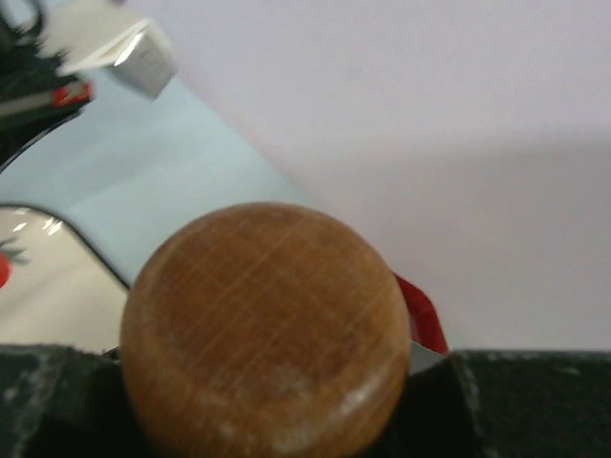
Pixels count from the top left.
The z-distance from the camera to the wooden rolling pin at column 265, row 329 is 60 mm.
Depth-wise, of the spot at column 31, row 108 and the spot at column 318, row 73, the nearer is the spot at column 31, row 108.
In this image, the depth of the spot at column 446, row 122 is roughly 518 mm.
The distance from the camera to the spot at column 532, row 109 is 488 mm.
The camera depth at the spot at column 380, row 218 is 596 mm.
In the real scene, the wooden rolling pin at column 265, row 329 and the spot at column 380, row 218 are separated by 549 mm, point to point.
In camera coordinates, the spot at column 159, row 164 has a depth of 433 mm.
